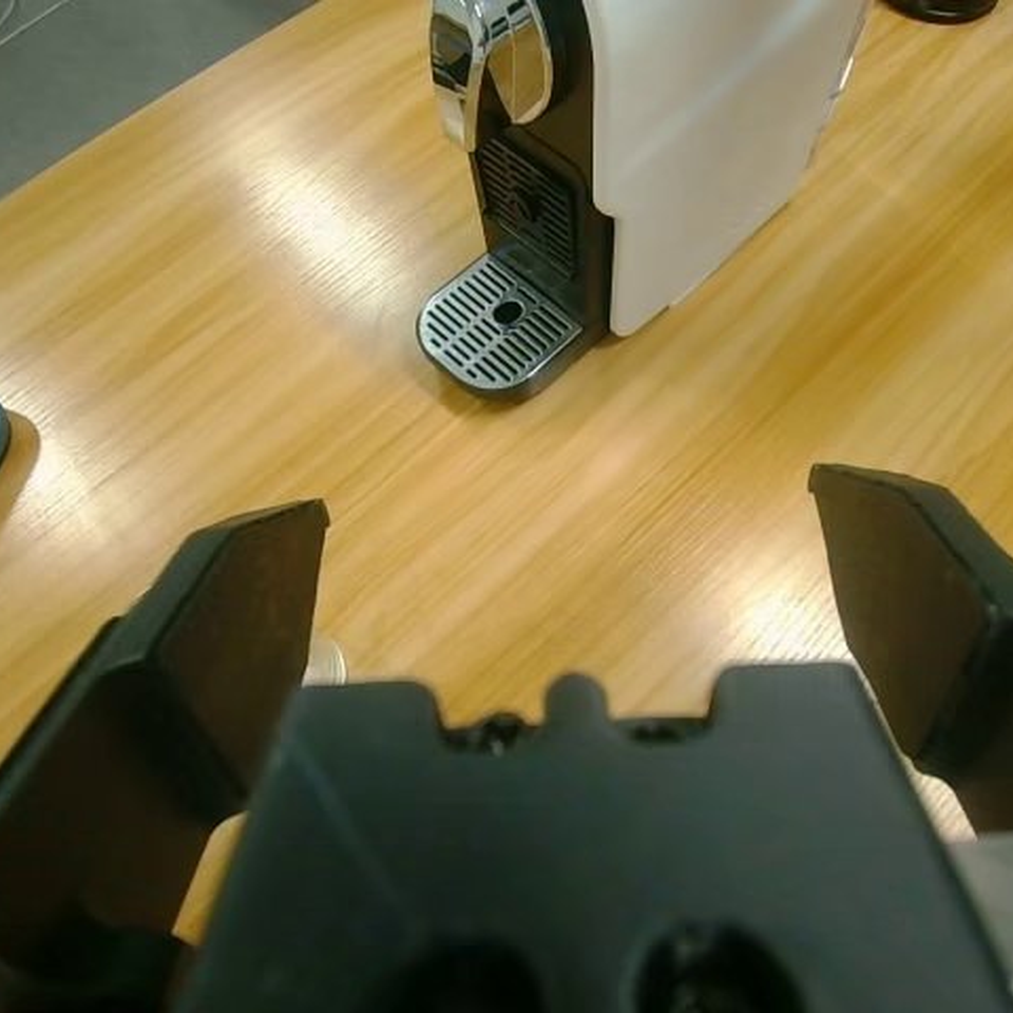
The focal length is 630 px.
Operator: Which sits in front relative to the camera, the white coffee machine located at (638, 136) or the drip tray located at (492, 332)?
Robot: The white coffee machine.
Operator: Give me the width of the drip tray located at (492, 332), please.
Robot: 8.6 cm.
